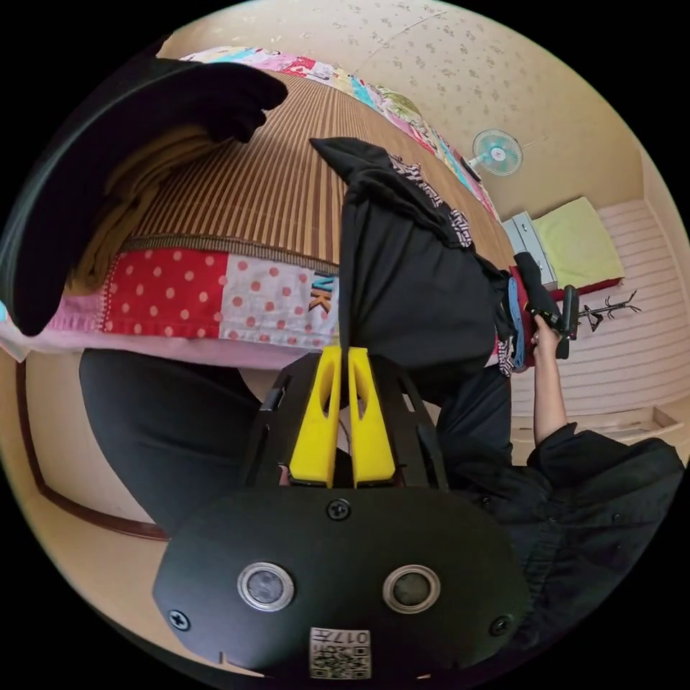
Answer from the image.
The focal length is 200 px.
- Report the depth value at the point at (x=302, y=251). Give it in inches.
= 7.3
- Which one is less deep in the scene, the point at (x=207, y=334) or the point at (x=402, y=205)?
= point at (x=207, y=334)
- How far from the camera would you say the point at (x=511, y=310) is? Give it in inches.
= 22.8
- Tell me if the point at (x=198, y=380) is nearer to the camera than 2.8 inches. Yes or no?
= no
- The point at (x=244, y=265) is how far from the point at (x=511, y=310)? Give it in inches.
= 31.6
